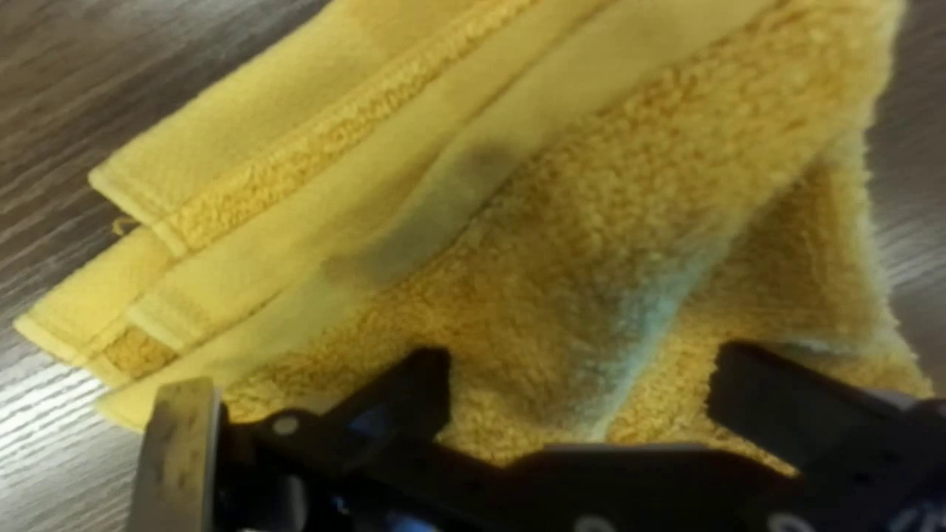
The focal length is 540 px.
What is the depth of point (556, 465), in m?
0.08
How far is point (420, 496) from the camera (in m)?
0.08
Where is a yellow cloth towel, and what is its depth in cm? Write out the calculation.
Pixel: (582, 215)
Endpoints: (136, 230), (869, 230)
Apparent size = 869 - 136 = 733 px
Physical size ~ 16.7 cm
Distance from the camera = focal length * physical size / apparent size = 540 * 16.7 / 733 = 12.3 cm
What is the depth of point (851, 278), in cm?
12.4
